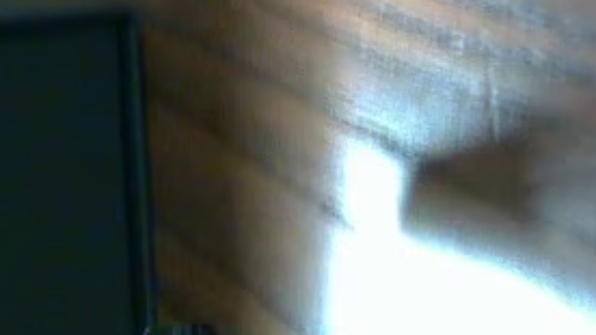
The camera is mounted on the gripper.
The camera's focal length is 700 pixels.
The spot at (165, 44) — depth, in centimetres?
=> It's roughly 13.1 cm from the lens.
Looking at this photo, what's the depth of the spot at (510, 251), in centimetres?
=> It's roughly 10.5 cm from the lens.
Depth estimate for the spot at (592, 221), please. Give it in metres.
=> Looks like 0.098 m.
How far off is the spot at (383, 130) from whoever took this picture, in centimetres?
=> It's 11.1 cm away.
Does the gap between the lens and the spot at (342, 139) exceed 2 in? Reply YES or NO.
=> YES.
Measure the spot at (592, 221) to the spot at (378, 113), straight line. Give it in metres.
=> 0.032 m
